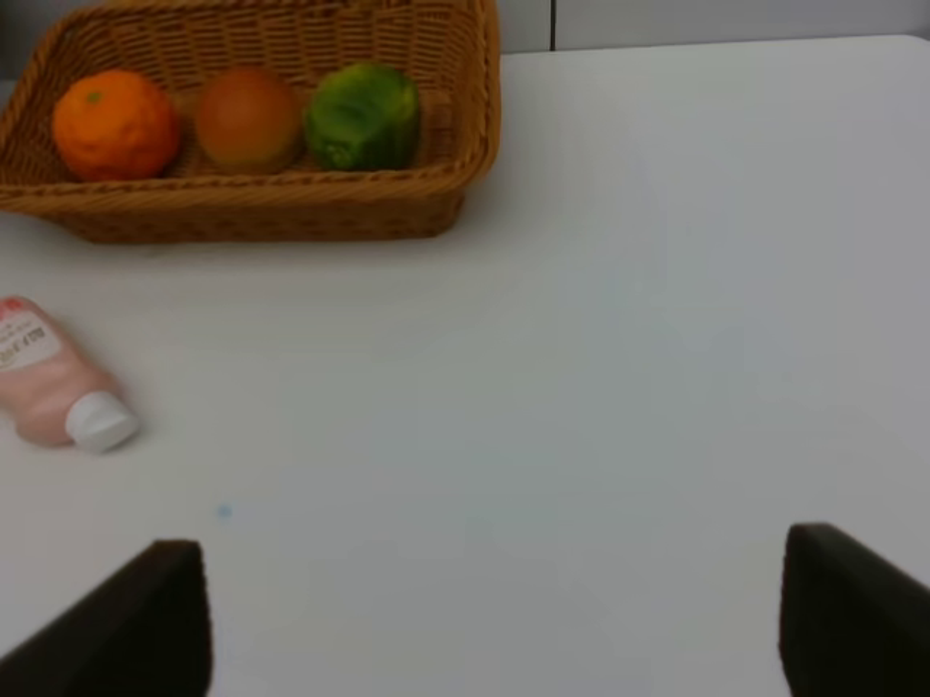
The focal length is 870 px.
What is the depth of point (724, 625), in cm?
36.2
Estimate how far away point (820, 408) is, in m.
0.42
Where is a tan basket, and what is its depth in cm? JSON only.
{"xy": [443, 42], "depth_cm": 57.3}
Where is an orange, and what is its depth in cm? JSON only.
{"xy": [114, 122], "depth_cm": 51.1}
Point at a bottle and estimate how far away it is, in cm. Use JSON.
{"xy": [63, 400], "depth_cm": 42.7}
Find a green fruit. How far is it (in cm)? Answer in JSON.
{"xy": [364, 112], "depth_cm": 49.2}
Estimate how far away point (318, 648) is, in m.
0.37
